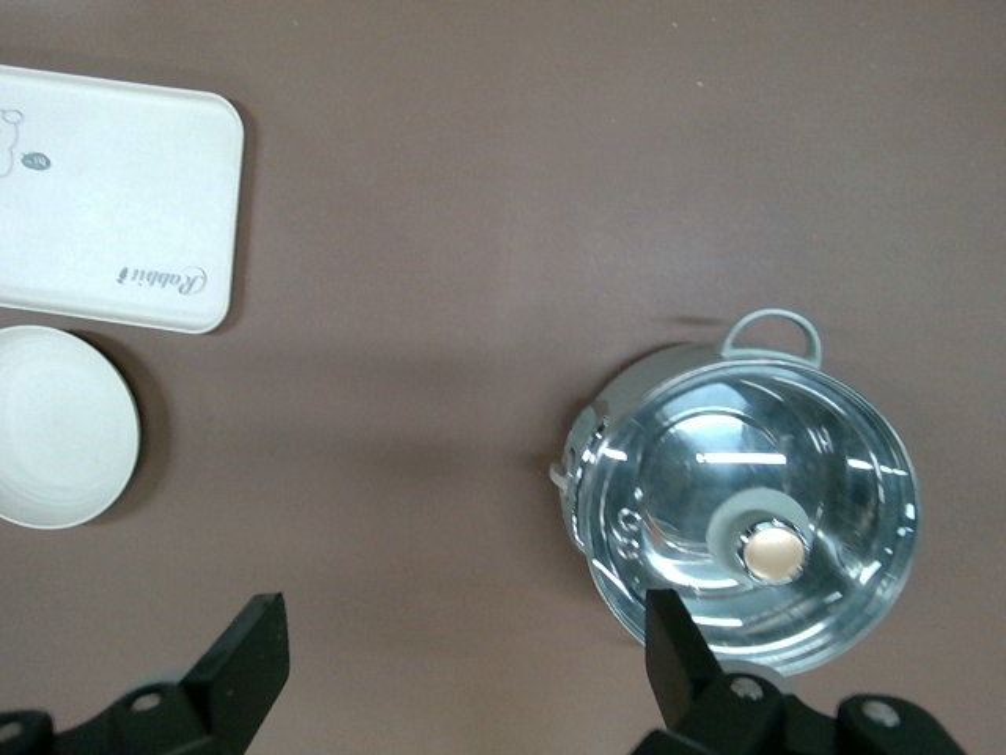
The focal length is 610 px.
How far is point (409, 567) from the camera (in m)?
0.600
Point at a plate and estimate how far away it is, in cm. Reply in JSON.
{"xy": [60, 449], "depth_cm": 60.4}
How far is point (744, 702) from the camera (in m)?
0.099
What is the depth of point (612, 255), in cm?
55.3
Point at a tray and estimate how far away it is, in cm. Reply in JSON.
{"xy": [112, 197], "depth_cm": 57.2}
